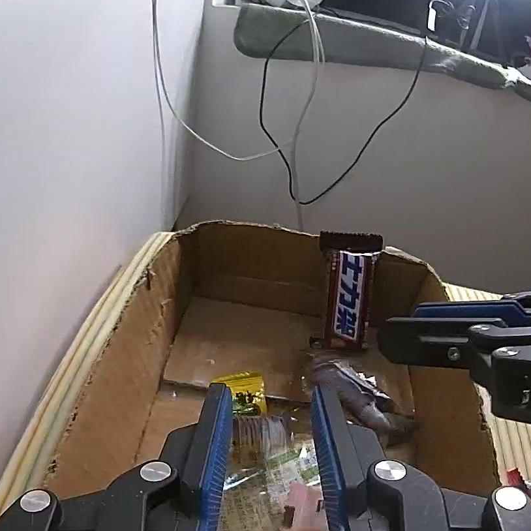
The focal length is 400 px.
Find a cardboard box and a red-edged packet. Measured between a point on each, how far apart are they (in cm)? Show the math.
Cardboard box: at (214, 298), depth ≈ 28.0 cm
Red-edged packet: at (352, 254), depth ≈ 23.7 cm
Difference across the image ≈ 9.2 cm
Depth difference = 28.0 − 23.7 = 4.3 cm
Distance = √(difference across the image² + depth difference²) = √(9.2² + 4.3²) = 10.2 cm
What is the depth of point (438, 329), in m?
0.141
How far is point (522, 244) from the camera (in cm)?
66.4
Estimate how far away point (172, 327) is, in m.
0.243
